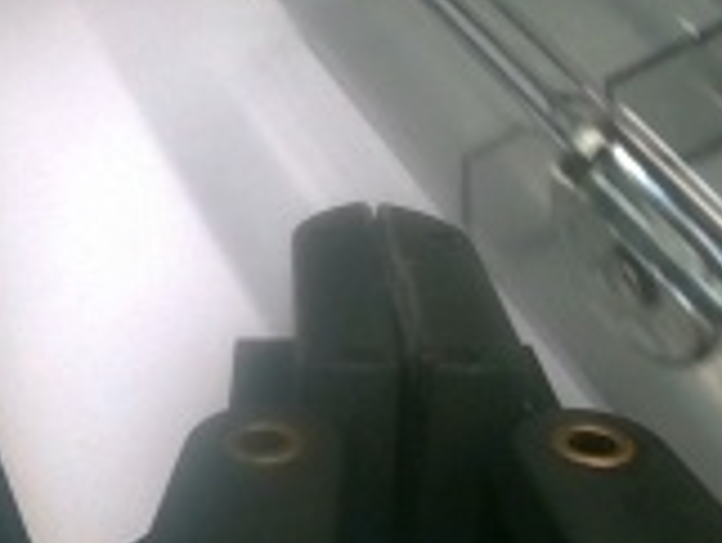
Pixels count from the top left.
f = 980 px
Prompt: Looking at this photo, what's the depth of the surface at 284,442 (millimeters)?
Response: Around 72 mm.

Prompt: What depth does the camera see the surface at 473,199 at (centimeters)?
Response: The depth is 14 cm.

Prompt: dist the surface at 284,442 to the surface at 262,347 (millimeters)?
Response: Around 16 mm.

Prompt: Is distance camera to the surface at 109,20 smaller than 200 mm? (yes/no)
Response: yes

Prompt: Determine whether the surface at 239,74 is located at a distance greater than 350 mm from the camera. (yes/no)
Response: no

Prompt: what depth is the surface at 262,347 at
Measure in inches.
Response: That's 3 in.

